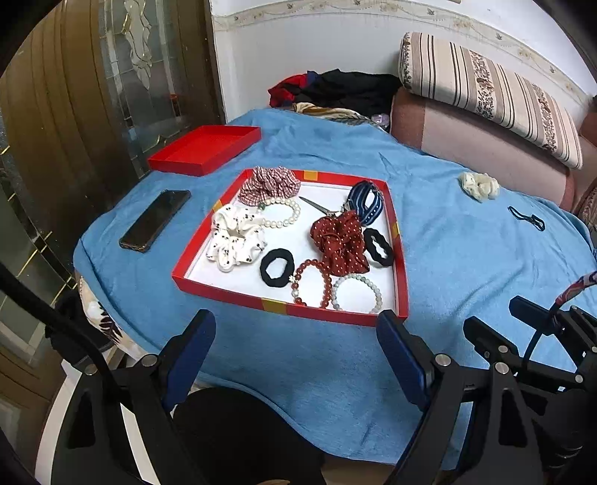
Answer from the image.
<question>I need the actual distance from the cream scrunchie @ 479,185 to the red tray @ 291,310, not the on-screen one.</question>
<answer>50.8 centimetres</answer>
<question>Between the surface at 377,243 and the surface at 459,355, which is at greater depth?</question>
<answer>the surface at 377,243</answer>
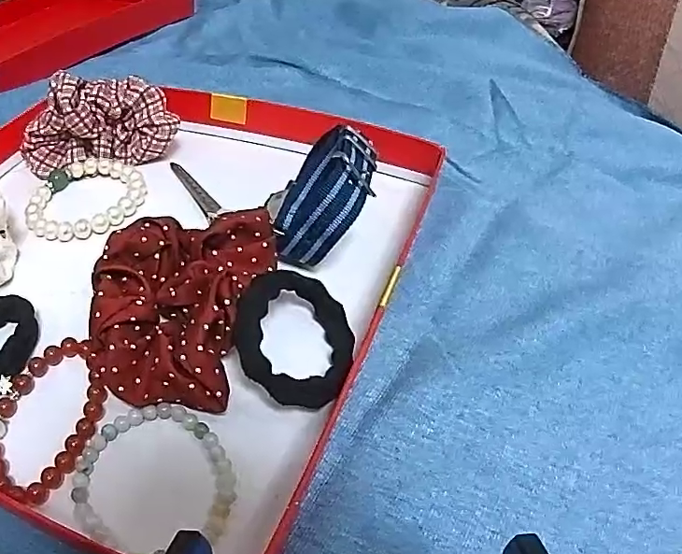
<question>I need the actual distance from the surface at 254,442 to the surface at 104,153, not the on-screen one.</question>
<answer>20.3 centimetres</answer>
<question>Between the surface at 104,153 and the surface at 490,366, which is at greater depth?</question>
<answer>the surface at 104,153</answer>
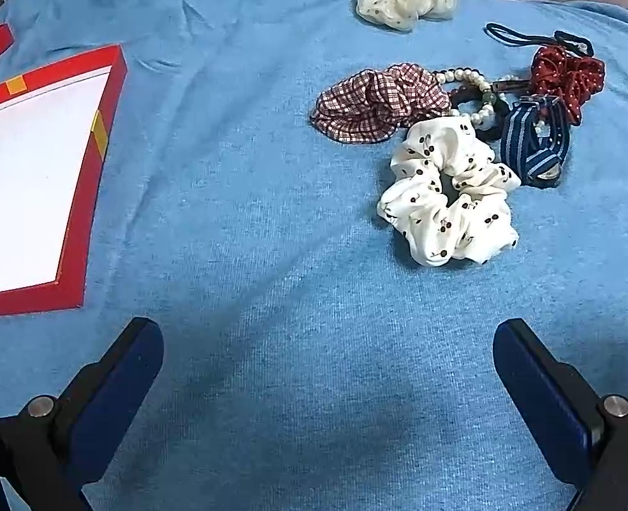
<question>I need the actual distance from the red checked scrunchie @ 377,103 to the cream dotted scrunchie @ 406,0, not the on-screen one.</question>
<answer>19.3 centimetres</answer>
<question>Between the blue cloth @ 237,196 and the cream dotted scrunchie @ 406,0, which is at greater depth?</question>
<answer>the cream dotted scrunchie</answer>
